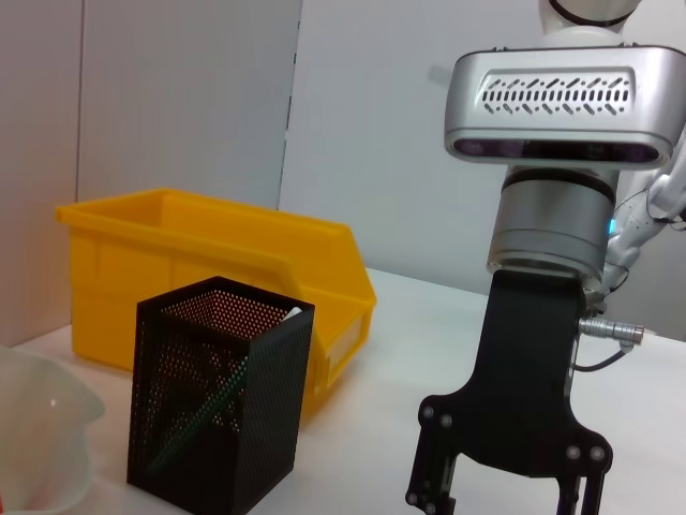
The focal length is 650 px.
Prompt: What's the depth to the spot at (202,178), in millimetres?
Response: Approx. 737 mm

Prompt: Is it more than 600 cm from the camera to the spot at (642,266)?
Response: No

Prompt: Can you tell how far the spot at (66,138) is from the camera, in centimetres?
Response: Approx. 53.1 cm

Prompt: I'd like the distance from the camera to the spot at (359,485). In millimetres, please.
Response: Approx. 406 mm

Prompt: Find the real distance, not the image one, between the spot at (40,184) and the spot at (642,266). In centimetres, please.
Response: Approx. 245.2 cm

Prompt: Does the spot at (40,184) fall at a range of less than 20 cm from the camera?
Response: No

